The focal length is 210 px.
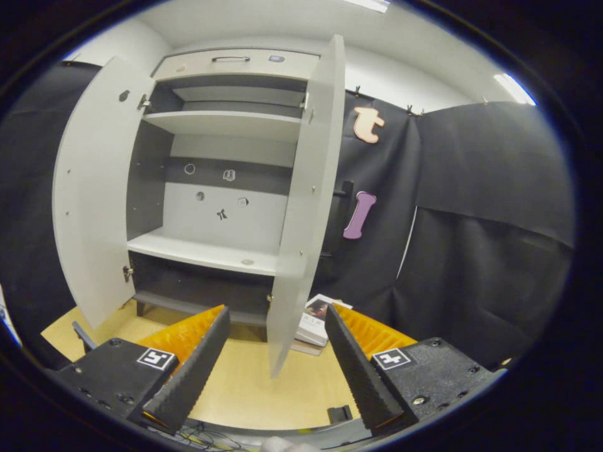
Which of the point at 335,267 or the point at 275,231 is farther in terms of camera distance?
the point at 335,267

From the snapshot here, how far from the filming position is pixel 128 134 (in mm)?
329

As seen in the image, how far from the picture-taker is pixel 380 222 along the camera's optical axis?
1134 mm

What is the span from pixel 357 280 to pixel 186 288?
38.56 inches

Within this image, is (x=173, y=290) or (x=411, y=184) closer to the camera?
(x=173, y=290)

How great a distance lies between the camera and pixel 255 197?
0.705m

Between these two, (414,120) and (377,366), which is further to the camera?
(414,120)

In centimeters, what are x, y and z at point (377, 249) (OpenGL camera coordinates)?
(47.1, -15.9, -116.6)

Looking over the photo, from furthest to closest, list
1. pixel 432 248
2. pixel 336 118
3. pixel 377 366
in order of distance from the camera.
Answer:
pixel 432 248, pixel 336 118, pixel 377 366

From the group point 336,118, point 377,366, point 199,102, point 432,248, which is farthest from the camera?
point 432,248

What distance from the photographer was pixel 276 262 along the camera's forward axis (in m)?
0.610

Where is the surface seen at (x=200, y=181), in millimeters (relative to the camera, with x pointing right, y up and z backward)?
(-370, 193, -661)

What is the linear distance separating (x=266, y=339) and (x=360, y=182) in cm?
98.6

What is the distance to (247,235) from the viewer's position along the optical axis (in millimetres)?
733

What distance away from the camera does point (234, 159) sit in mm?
662

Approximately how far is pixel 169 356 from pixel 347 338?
94mm

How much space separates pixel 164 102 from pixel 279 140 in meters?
0.449

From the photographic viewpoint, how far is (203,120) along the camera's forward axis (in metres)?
0.447

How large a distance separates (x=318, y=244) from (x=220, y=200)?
0.557 meters

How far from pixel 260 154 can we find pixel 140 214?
1.583 feet

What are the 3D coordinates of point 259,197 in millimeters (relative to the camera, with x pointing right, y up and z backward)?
(-151, 117, -707)

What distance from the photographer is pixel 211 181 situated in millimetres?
669

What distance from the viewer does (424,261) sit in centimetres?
101.1
